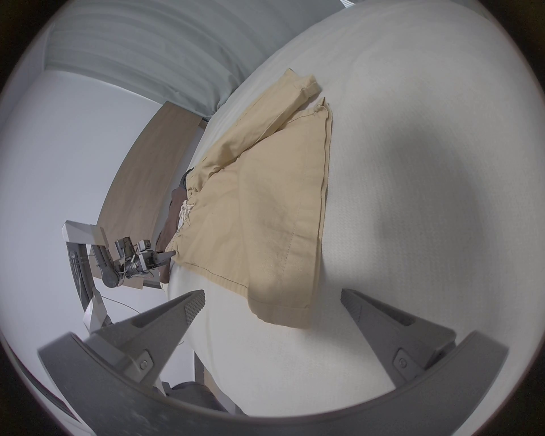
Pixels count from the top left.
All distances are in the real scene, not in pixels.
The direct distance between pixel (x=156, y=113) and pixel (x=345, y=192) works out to 1568 mm.
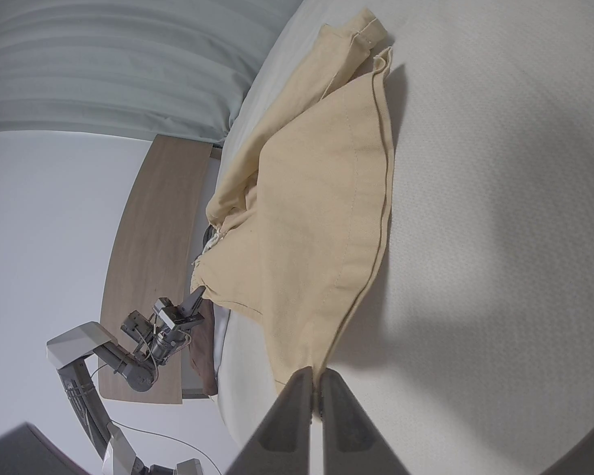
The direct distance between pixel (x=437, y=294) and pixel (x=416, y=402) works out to 52 mm.
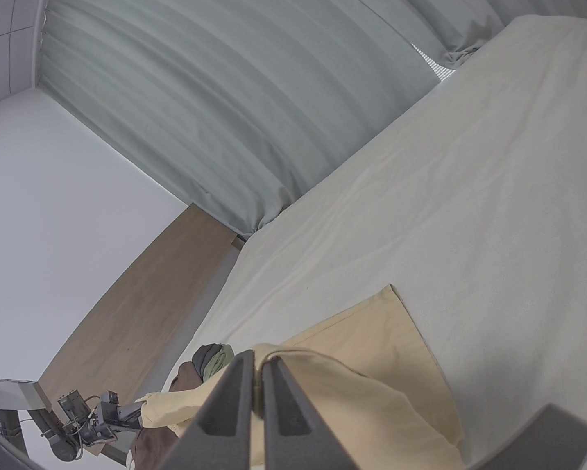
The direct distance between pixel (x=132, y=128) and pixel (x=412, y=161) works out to 1530 mm.
